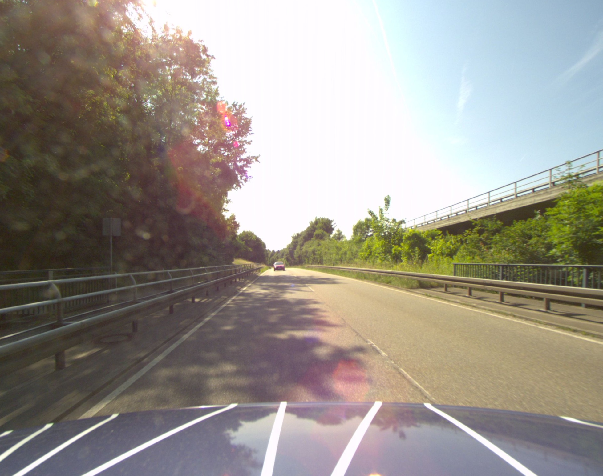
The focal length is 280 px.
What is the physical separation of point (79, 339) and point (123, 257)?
48.3 feet

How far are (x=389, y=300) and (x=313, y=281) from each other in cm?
955

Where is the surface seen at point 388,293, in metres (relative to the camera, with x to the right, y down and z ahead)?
(3.64, 2.35, 11.95)

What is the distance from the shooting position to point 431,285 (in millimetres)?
12169

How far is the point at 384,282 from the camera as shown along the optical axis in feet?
49.6

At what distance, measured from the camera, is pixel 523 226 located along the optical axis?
433 inches

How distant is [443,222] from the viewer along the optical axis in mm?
27160

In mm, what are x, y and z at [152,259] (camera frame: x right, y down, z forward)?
(-8895, 1300, 16024)

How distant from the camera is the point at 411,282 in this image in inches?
491

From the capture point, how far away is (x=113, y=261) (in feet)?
47.8

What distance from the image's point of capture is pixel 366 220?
1705 inches

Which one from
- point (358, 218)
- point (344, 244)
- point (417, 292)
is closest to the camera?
point (417, 292)

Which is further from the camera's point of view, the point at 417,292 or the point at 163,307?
the point at 417,292

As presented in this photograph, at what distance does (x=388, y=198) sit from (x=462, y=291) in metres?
17.3

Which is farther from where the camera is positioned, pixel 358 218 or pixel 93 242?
pixel 358 218

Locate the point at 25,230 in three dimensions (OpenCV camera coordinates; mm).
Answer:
(-8681, -244, 8286)

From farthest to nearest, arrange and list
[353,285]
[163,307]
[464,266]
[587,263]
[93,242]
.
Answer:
[93,242], [353,285], [464,266], [587,263], [163,307]

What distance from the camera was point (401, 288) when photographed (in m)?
12.8

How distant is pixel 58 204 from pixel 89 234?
9.75 meters

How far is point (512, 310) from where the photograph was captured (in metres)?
7.38

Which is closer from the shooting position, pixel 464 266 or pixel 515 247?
pixel 515 247

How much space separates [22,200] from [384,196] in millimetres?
25219

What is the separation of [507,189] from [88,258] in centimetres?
2596
